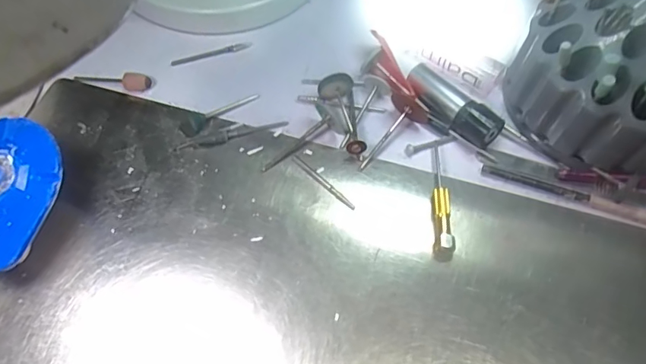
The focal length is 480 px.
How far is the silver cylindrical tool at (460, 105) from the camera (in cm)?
26.5
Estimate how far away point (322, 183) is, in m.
0.24
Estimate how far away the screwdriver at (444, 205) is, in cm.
24.3
